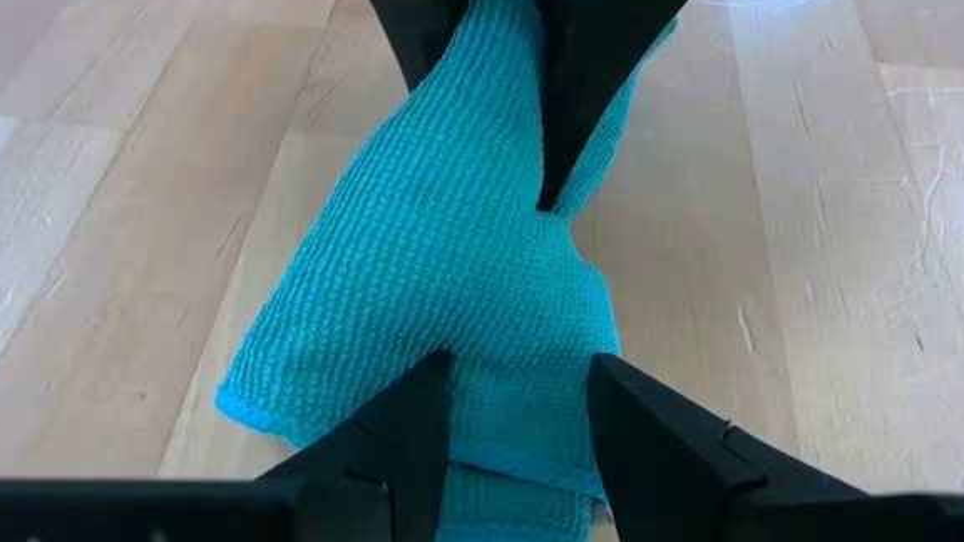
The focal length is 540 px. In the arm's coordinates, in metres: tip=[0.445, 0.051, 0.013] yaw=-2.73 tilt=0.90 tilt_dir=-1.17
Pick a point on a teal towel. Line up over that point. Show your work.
Teal towel: at (434, 266)
Where the gripper would land: (523, 380)
Error right in the image ≈ -0.018 m
Error up in the image ≈ 0.017 m
Image right, in the arm's axes = (cos(yaw), sin(yaw)) = (cos(-2.73), sin(-2.73)) = (-0.916, -0.400)
Image up, in the arm's axes = (-sin(yaw), cos(yaw)) = (0.400, -0.916)
Move = error right * image right + error up * image up = -0.018 * (-0.916, -0.400) + 0.017 * (0.400, -0.916) = (0.023, -0.008) m
New position = tip + move = (0.445, 0.051) + (0.023, -0.008) = (0.468, 0.043) m
Distance to move = sqrt(0.023^2 + (-0.008)^2) = 0.024 m
Lined up before the move (within 0.02 m)? 0.024 >= 0.02, so no
